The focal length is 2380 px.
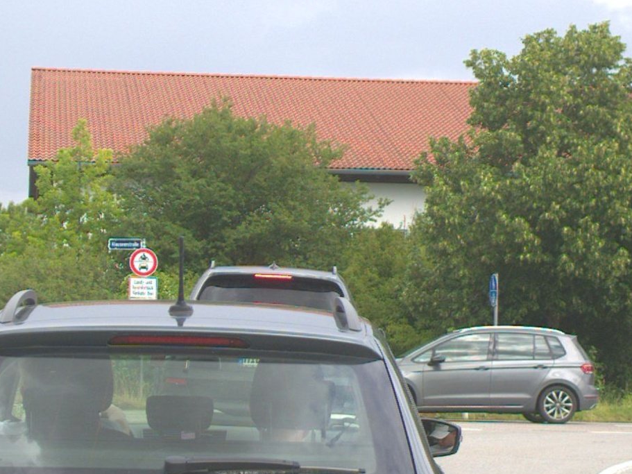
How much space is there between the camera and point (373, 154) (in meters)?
68.0

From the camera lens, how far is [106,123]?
61.4 m

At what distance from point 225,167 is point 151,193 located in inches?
75.0

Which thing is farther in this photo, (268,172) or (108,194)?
(108,194)

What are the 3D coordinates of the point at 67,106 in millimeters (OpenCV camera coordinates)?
(-7614, -3979, 72845)

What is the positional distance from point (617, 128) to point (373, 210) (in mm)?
9137

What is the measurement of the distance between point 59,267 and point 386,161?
46.0ft

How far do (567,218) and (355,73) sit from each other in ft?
102

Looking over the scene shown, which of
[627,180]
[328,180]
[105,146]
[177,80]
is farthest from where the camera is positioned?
[177,80]

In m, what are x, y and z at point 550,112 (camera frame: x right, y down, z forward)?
(5.01, -2.64, 51.15)

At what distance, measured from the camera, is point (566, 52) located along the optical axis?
2002 inches

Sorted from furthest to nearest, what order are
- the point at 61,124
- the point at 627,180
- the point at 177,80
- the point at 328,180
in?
the point at 177,80, the point at 61,124, the point at 328,180, the point at 627,180

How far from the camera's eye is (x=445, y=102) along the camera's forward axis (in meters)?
76.4

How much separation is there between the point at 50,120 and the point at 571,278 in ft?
80.0

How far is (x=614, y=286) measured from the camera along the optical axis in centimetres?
5070

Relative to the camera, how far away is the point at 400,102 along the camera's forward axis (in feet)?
250

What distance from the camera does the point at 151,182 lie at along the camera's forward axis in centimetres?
5820

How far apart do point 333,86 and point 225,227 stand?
21472mm

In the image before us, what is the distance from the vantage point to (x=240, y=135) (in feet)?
187

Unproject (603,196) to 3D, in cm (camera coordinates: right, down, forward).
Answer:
(592, -82, 4938)

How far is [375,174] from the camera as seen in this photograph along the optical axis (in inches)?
2660

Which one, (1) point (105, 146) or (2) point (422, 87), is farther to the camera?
(2) point (422, 87)

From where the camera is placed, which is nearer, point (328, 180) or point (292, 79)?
point (328, 180)
